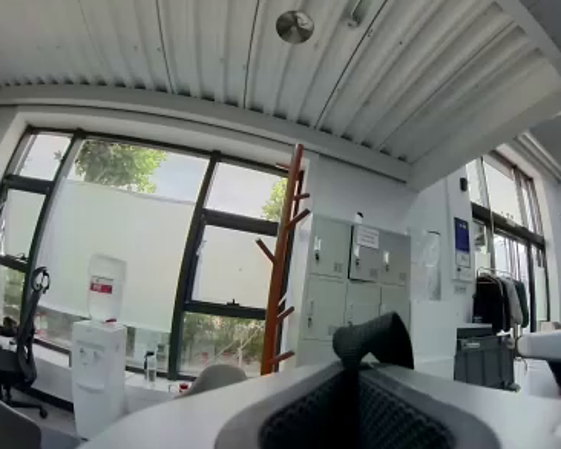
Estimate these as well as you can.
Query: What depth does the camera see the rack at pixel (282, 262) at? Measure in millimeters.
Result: 689 mm.
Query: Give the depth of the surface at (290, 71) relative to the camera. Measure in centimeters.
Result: 182.0 cm.
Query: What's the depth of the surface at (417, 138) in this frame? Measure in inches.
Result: 84.6 in.
